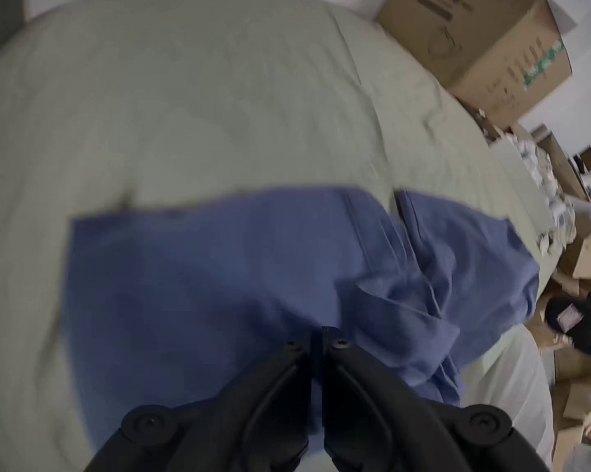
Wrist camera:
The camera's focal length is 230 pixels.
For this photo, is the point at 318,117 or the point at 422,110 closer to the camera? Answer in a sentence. The nearer to the camera, of the point at 318,117 and the point at 422,110, is the point at 318,117.
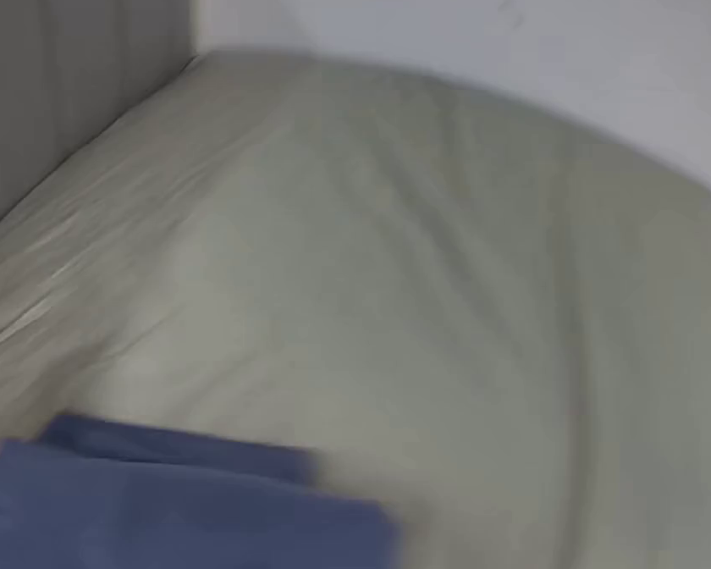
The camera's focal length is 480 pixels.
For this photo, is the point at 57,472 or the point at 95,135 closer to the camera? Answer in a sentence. The nearer to the camera, of the point at 57,472 and the point at 95,135, is the point at 57,472.
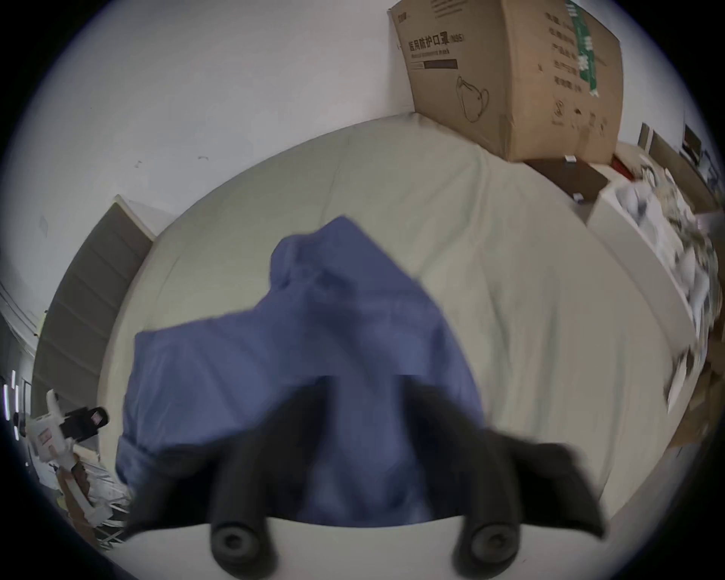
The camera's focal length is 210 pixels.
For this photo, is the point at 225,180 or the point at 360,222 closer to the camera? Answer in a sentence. The nearer to the camera, of the point at 225,180 and the point at 360,222, is the point at 360,222.
